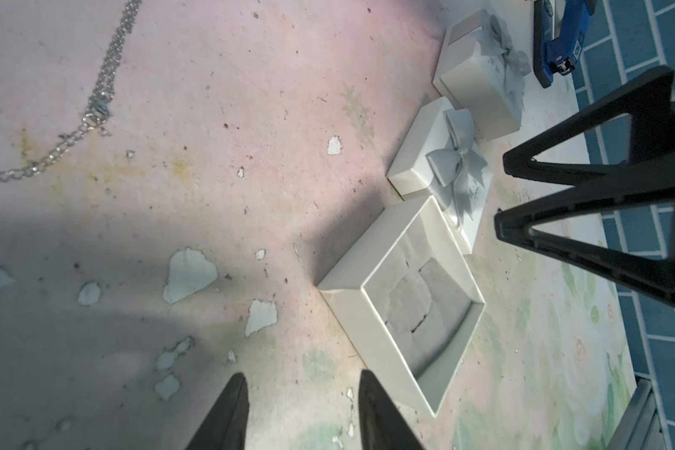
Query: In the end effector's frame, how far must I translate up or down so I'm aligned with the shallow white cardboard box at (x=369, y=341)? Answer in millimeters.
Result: The up/down offset of the shallow white cardboard box at (x=369, y=341) from the tool axis, in the end effector's frame, is 21 mm down.
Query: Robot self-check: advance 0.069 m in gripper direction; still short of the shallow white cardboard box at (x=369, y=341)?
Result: No.
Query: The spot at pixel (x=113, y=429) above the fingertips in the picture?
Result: No.
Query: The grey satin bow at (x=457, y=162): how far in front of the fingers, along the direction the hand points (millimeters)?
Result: The axial distance from the jaws to the grey satin bow at (x=457, y=162) is 112 mm.
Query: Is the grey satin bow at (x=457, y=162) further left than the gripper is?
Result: No.
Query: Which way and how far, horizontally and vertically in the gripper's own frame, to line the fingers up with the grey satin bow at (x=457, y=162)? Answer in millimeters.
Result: To line the gripper up with the grey satin bow at (x=457, y=162) in its own frame, it should move 98 mm to the right and 33 mm up.
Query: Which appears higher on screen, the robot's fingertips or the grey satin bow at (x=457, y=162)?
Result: In the photo, the grey satin bow at (x=457, y=162) appears higher than the robot's fingertips.
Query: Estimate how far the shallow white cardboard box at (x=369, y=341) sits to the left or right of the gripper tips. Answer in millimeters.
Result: The left/right displacement of the shallow white cardboard box at (x=369, y=341) relative to the tool tip is 31 mm to the right.
